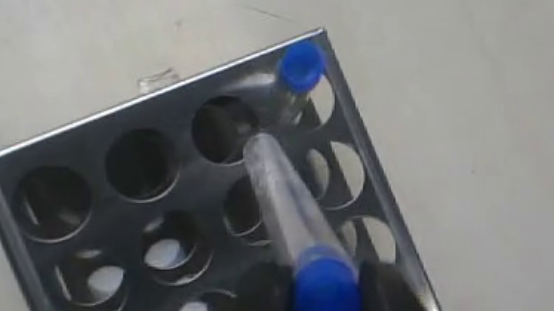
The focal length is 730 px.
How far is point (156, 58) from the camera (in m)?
0.298
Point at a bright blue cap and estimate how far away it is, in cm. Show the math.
Position in the image: (304, 59)
Edges: (285, 50), (318, 82)
Span in pixels = √((318 − 285)² + (82 − 50)²) = 46 px
Actual span ≈ 1.2 cm
Depth = focal length × actual span / span in pixels = 730 × 1.2 / 46 = 19.0 cm
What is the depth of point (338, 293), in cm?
11.6
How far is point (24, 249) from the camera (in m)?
0.198
